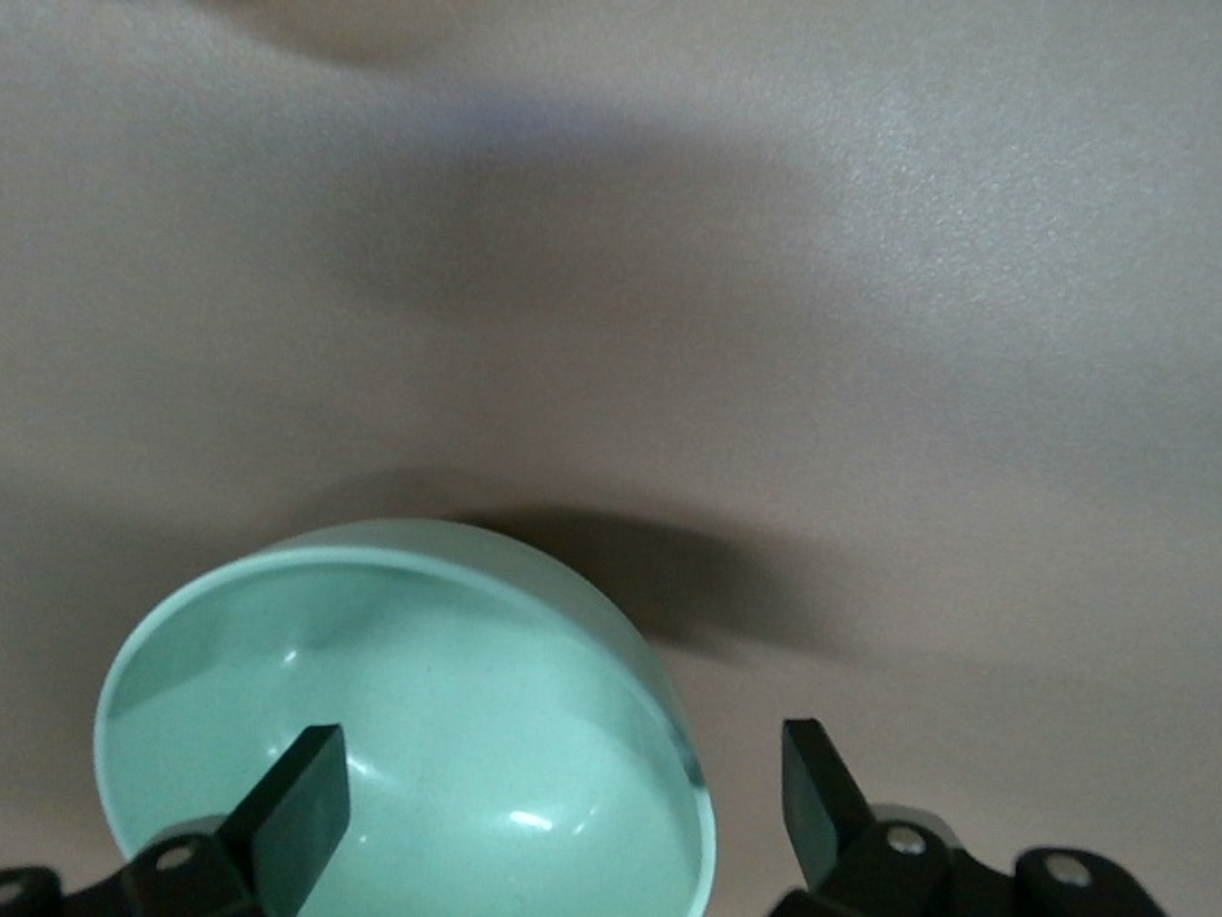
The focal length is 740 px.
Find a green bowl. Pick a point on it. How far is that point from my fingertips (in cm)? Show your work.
Where the fingertips would meet: pixel (567, 730), depth ≈ 16.4 cm
Green bowl: pixel (524, 772), depth ≈ 19.9 cm
Forward = object depth - fingertip depth = 19.9 - 16.4 = 3.5 cm
Right of the fingertips ≈ -1.4 cm
Down from the fingertips ≈ 2.4 cm
Straight-line distance = √(forward² + right² + down²) = √(3.5² + (-1.4)² + 2.4²) = 4.5 cm
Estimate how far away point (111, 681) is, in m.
0.150
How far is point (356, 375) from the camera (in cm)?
18.3
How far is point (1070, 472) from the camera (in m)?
0.168
